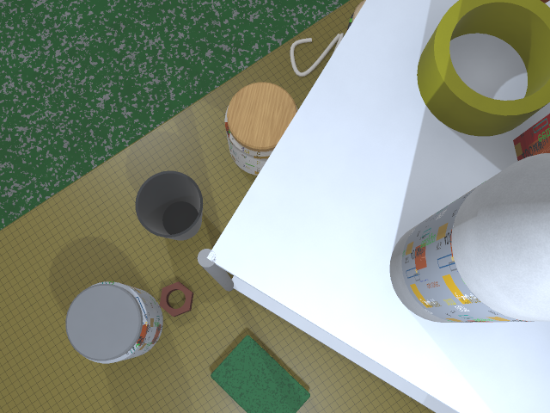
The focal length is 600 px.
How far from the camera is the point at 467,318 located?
366 millimetres

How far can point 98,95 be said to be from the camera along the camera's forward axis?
65.07 inches

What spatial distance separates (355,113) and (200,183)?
364 millimetres

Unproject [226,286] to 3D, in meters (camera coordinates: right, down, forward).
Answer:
(-0.055, 0.090, 0.683)

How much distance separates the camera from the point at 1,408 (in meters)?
0.743

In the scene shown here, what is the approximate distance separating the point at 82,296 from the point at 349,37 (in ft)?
1.258

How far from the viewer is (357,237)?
46.4 cm

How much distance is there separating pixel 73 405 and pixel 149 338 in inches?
6.15

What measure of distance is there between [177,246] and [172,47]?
1.039m

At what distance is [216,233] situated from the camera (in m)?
0.793

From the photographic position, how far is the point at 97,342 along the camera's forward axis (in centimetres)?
63.0

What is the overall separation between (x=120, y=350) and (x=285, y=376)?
21.1cm

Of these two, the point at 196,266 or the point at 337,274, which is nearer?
the point at 337,274

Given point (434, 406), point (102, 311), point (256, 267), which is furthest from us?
point (434, 406)

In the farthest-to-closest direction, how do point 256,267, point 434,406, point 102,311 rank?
point 434,406 > point 102,311 > point 256,267

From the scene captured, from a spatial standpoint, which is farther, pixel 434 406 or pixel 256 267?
pixel 434 406

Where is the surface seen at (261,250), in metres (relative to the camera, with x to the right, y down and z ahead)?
(-0.010, 0.034, 0.460)

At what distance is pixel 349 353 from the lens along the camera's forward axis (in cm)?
75.3

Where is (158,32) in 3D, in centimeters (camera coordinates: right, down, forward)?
(-33.0, -49.4, 169.3)

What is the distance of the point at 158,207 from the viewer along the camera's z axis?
2.511ft

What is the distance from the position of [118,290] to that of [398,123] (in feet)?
1.138

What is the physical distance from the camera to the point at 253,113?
70.1 centimetres
